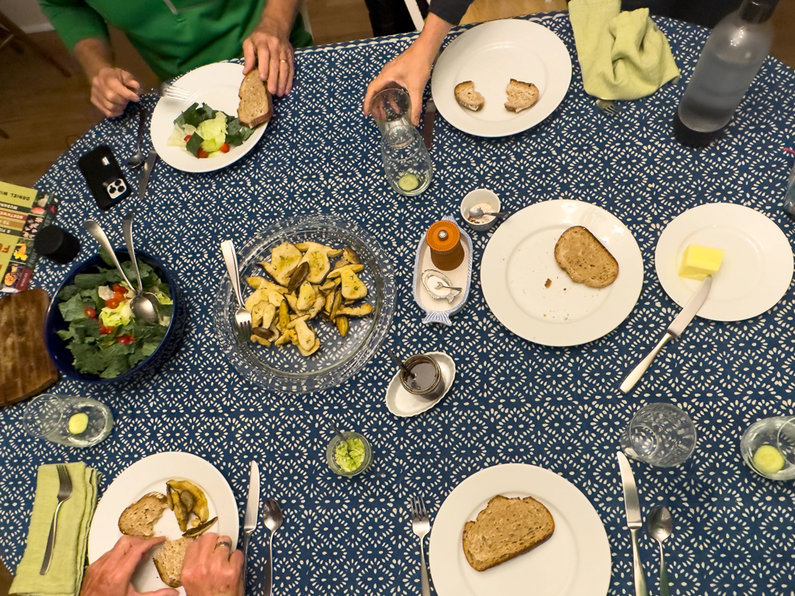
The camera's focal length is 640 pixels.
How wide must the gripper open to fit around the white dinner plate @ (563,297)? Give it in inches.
Maybe 10.4 in.
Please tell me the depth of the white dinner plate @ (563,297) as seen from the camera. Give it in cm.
I'd say 102.7 cm.
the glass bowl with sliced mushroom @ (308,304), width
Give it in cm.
About 28.8 cm across.
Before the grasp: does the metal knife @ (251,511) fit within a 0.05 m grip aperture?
Yes
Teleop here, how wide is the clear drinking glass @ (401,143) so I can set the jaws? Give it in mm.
Around 75 mm, I'd say.
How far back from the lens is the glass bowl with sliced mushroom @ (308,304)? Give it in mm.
About 1073 mm from the camera.
